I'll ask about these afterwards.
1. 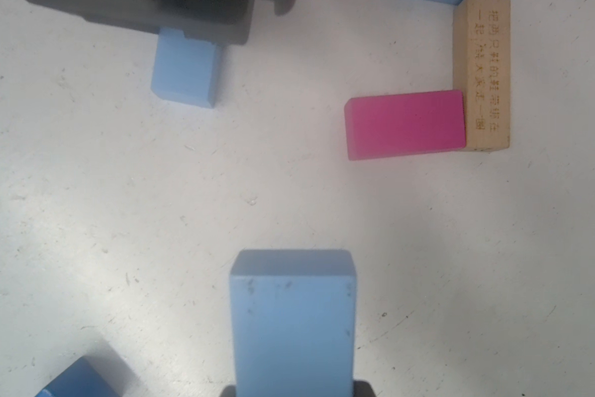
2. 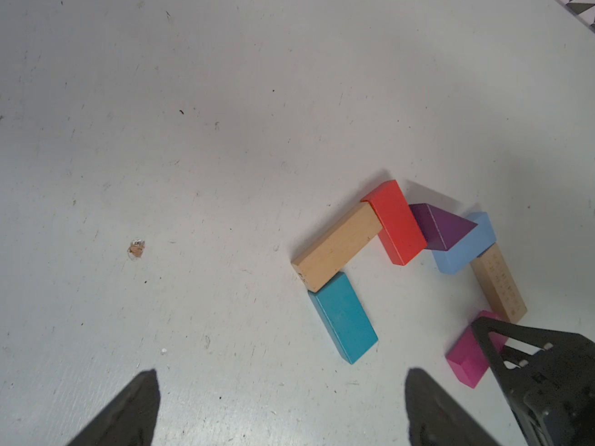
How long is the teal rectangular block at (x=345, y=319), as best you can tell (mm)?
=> Looks like 60 millimetres.
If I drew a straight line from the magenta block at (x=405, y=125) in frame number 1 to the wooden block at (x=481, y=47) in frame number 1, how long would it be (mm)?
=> ~56 millimetres
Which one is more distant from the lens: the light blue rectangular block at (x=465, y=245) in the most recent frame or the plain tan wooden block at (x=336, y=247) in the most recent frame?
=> The light blue rectangular block sits farther back.
